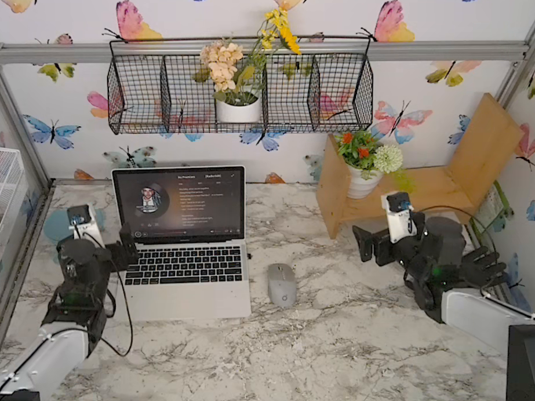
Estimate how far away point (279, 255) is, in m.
1.09
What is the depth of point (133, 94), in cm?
101.6
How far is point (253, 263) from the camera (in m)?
1.06
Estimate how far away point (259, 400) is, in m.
0.86
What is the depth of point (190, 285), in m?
1.01
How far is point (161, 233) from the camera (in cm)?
106.8
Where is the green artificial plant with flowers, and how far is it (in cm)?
(359, 150), 97.4 cm
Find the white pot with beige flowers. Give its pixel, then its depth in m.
(236, 94), 0.907 m
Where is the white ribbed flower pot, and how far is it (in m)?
(359, 185), 1.050 m
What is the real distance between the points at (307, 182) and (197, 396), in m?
0.65
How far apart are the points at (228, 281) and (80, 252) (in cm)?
42.2
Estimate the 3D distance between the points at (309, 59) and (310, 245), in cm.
44.1
